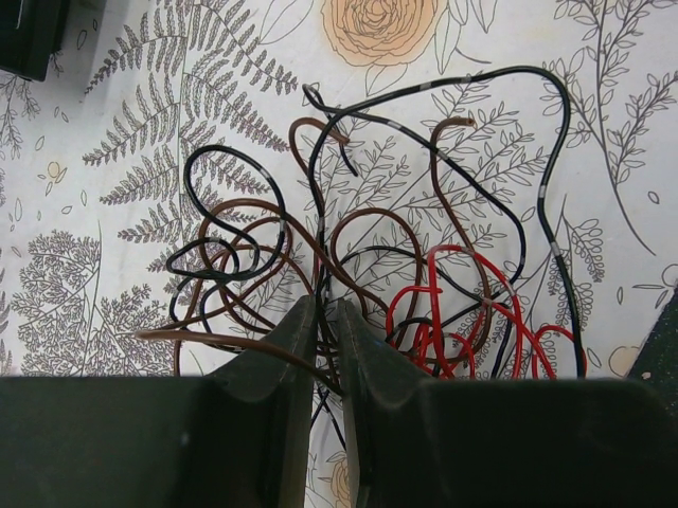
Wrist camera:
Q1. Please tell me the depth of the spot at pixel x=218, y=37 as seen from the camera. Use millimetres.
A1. 155 millimetres

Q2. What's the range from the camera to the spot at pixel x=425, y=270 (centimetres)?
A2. 14.2 centimetres

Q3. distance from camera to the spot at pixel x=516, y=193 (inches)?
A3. 5.1 inches

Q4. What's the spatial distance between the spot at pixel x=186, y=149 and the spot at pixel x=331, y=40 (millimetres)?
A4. 70 millimetres

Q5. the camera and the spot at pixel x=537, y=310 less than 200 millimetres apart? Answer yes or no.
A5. yes

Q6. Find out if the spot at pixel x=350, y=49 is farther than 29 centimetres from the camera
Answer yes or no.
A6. no

